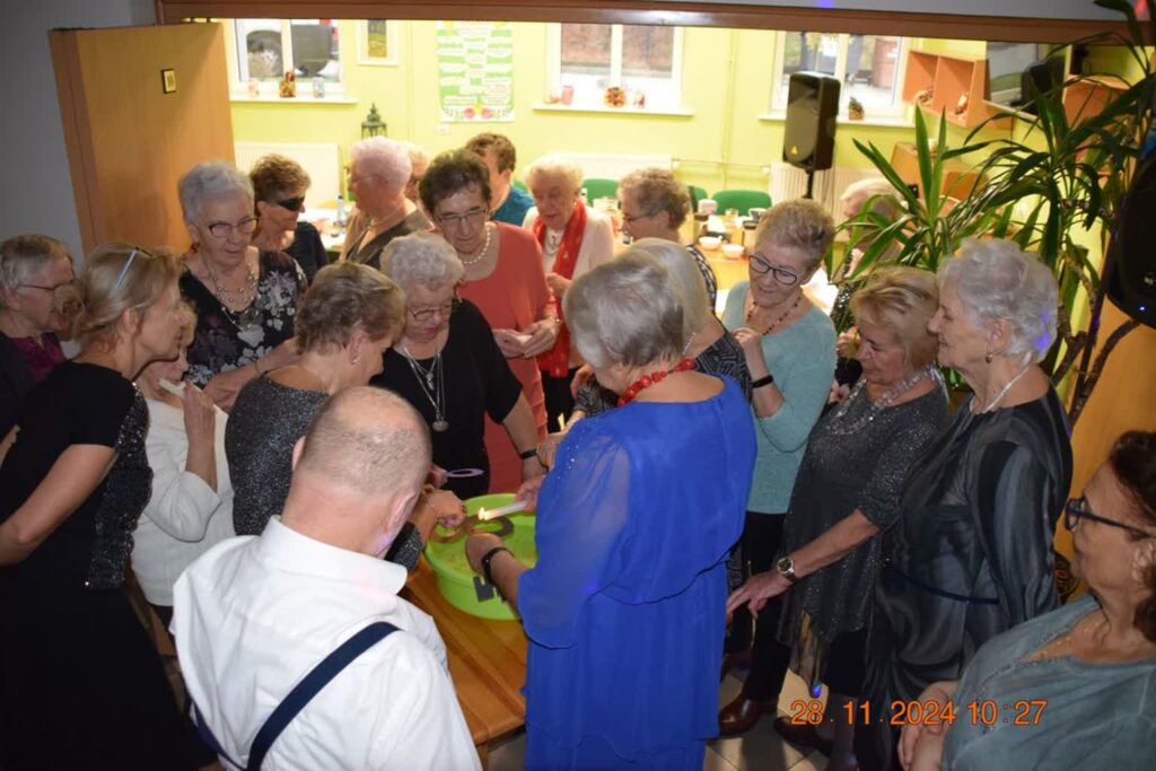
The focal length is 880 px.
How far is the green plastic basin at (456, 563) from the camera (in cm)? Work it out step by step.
Edge pixels: (487, 494), (487, 619)
Real size: about 31.2 cm
Size in pixels = 619 - 494 = 125 px
Distance from the camera = focal length * real size / size in pixels = 880 * 31.2 / 125 = 219.6 cm
